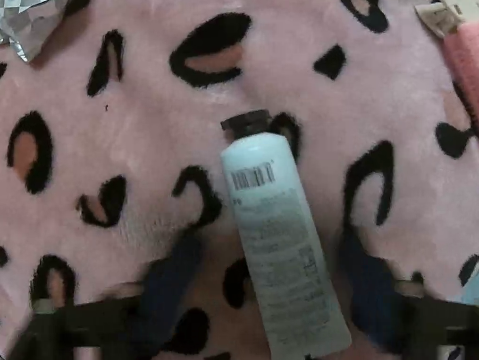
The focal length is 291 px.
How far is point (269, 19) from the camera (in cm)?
10.8
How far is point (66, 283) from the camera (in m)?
0.09
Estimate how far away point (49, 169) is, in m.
0.10
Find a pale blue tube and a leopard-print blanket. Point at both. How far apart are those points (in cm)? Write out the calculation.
Pale blue tube: at (278, 244), depth ~ 9.5 cm
Leopard-print blanket: at (127, 106), depth ~ 10.2 cm
Offset in the image plane ~ 7.6 cm
Depth offset = 10.2 - 9.5 = 0.7 cm
Total distance = sqrt(offset in the image plane**2 + depth offset**2) = sqrt(7.6**2 + 0.7**2) = 7.6 cm
